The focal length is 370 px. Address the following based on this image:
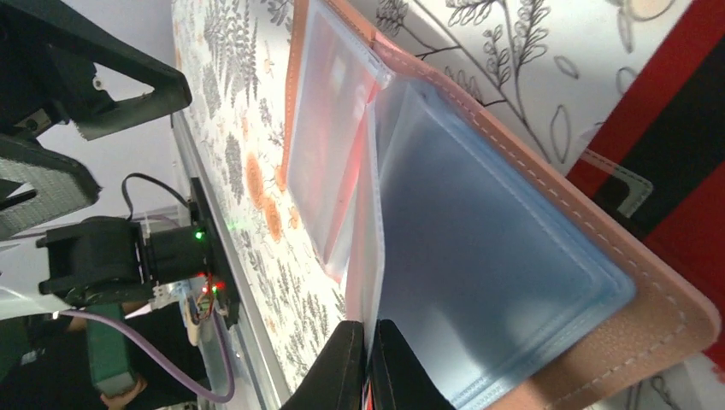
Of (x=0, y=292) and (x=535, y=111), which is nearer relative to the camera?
(x=535, y=111)

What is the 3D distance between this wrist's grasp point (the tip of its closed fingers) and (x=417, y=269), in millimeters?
23

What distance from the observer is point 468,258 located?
8.9cm

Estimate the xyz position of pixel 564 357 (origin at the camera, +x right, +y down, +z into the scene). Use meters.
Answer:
(0.040, 0.030, 0.073)

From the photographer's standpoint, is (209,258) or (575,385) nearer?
(575,385)

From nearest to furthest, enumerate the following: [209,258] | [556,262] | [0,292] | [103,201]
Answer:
[556,262], [0,292], [209,258], [103,201]

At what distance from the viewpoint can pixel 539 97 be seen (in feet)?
0.256

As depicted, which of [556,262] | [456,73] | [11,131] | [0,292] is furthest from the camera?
[0,292]

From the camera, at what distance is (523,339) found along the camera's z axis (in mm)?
80

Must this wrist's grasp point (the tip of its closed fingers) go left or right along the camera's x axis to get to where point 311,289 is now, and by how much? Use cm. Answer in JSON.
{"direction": "left", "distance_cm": 3.2}

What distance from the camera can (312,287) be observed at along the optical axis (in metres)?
0.209

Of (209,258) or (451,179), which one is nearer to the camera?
(451,179)

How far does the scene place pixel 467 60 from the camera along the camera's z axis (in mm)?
92

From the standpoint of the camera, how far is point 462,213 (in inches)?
3.44

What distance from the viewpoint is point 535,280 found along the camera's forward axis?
0.075 meters

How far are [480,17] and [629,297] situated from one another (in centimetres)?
6.8

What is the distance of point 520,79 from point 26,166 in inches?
5.50

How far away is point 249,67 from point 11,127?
0.417ft

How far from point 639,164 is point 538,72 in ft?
0.093

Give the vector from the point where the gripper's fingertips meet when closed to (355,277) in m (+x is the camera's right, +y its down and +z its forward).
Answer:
(-0.005, -0.009, 0.039)

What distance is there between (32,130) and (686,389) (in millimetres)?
256

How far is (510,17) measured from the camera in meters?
0.081

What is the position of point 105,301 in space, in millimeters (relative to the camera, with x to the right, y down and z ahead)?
(-256, 92, 360)

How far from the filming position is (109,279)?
0.349 meters

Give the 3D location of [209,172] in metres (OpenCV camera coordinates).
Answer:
(-0.182, -0.042, 0.430)

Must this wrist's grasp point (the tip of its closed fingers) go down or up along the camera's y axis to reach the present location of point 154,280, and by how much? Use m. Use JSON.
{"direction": "down", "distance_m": 0.043}
